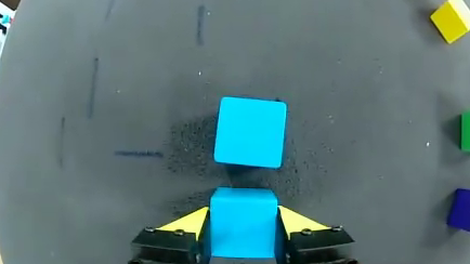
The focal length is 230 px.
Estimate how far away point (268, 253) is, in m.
0.092
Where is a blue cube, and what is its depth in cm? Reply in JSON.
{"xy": [249, 140], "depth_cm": 10.0}
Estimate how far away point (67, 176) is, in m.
0.133
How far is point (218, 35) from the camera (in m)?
0.140
